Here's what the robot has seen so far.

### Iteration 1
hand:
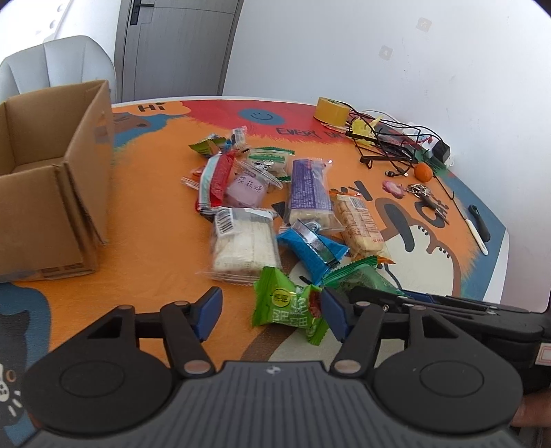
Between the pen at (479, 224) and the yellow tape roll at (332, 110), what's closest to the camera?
the pen
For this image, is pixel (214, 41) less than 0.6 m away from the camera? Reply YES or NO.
NO
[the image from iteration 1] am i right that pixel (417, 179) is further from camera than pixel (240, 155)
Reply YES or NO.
YES

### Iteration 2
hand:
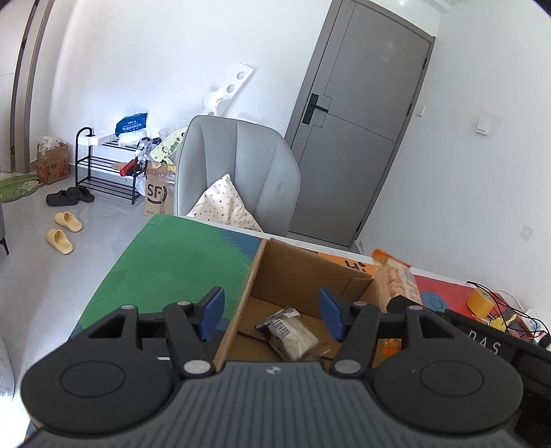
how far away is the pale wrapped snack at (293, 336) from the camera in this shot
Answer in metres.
0.27 m

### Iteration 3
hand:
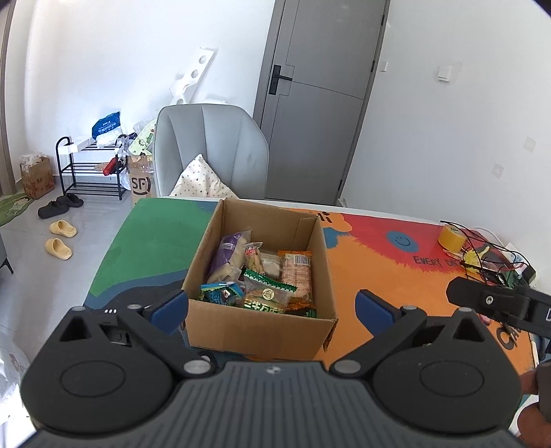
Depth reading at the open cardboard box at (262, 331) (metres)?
0.24 m
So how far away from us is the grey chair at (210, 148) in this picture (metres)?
0.91 m
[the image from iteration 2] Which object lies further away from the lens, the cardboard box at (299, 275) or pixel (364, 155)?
pixel (364, 155)
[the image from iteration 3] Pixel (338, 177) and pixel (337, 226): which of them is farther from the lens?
pixel (338, 177)
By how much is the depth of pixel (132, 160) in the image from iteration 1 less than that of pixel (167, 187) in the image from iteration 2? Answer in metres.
1.29 m
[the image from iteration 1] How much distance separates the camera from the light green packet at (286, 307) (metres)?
0.16 m
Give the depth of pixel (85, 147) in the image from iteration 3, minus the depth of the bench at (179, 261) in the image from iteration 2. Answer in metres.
1.13 m
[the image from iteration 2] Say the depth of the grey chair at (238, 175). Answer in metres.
0.88 m
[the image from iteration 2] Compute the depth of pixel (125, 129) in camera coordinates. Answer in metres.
1.52 m
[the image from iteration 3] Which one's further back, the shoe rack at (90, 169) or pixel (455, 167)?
the shoe rack at (90, 169)
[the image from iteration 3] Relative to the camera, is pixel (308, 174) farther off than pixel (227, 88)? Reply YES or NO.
YES
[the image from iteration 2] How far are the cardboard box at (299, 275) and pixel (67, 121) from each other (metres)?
2.45 m
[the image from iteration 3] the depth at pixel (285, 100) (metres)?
1.72 m
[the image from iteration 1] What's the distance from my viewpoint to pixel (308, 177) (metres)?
0.27 m
